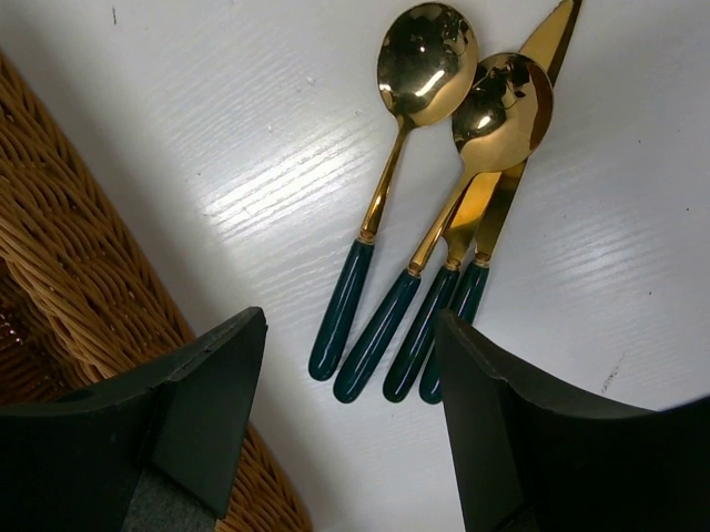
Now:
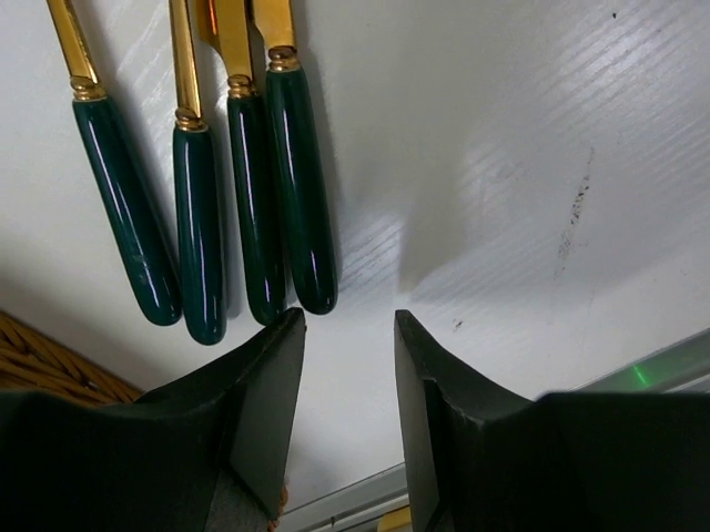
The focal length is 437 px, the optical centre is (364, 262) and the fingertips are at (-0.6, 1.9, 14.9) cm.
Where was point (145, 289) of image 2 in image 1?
[320, 352]
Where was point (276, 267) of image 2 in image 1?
[414, 369]
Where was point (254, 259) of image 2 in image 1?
[402, 361]
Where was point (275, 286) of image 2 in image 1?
[407, 384]
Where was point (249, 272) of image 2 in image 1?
[396, 366]
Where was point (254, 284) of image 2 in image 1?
[396, 374]
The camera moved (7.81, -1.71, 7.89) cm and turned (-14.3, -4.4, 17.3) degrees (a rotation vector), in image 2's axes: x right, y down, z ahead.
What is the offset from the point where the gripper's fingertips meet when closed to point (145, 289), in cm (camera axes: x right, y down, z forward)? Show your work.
Same point in image 1: (320, 352)
Lens distortion: small
Without the rotation = (320, 352) rotated by (14.3, 4.4, -17.3) degrees = (366, 247)
Disparity in x = 366 - 145 = 221 px
Pixels from centre = 366 - 364 = 2 px
Depth = (focal length * move right - pixels from centre * move ahead) / disparity = (437 * 7.81 - 2 * 7.89) / 221 = (3412.97 - 15.78) / 221 = 3397.19 / 221 = 15.4 cm
Right of the camera = (x - centre x) * depth / focal length = (145 - 364) * 15.4 / 437 = -7.7 cm
Down from the camera = (y - centre y) * depth / focal length = (289 - 262) * 15.4 / 437 = 1.0 cm
Offset = (right, down, depth) - fingertips = (-7.7, 1.0, 15.4) - (-0.6, 1.9, 14.9) = (-7.1, -0.9, 0.5) cm
Is that point where the fingertips would close? no
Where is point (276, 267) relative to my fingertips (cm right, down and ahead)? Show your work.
Same point in image 1: (414, 369)
Lens distortion: small
Without the rotation = (414, 369) rotated by (14.3, 4.4, -17.3) degrees = (460, 236)
Disparity in x = 460 - 276 = 184 px
Pixels from centre = 460 - 364 = 96 px
Depth = (focal length * move right - pixels from centre * move ahead) / disparity = (437 * 7.81 - 96 * 7.89) / 184 = (3412.97 - 757.44) / 184 = 2655.53 / 184 = 14.4 cm
Right of the camera = (x - centre x) * depth / focal length = (276 - 364) * 14.4 / 437 = -2.9 cm
Down from the camera = (y - centre y) * depth / focal length = (267 - 262) * 14.4 / 437 = 0.2 cm
Offset = (right, down, depth) - fingertips = (-2.9, 0.2, 14.4) - (-0.6, 1.9, 14.9) = (-2.3, -1.7, -0.5) cm
Is that point where the fingertips would close? maybe
